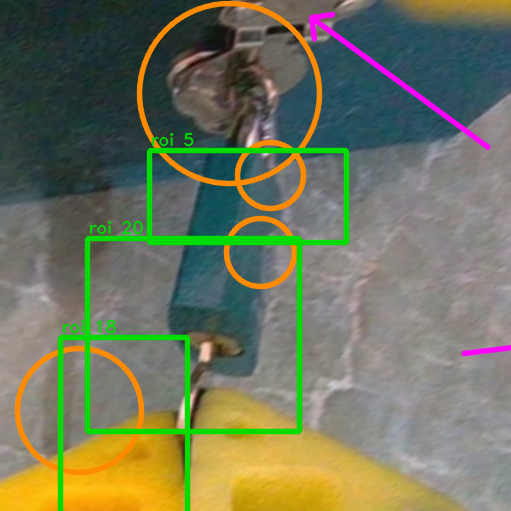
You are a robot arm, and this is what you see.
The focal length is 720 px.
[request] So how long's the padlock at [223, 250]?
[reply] 0.038 metres.
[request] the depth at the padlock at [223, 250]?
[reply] 0.090 metres.
